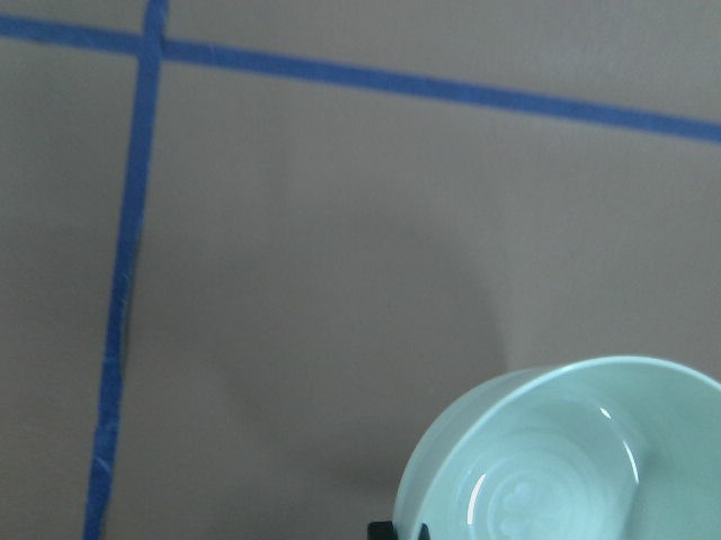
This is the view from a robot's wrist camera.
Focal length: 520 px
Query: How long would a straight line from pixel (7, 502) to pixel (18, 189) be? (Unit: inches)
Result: It's about 5.2 in.
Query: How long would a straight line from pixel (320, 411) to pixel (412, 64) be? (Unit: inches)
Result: It's about 6.4 in.
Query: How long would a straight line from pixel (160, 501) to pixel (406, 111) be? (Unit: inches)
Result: It's about 8.0 in.
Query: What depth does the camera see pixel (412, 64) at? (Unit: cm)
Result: 23.8 cm, roughly.
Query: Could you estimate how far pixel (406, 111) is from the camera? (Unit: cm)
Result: About 23.7 cm from the camera.
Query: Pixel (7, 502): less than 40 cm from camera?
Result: yes
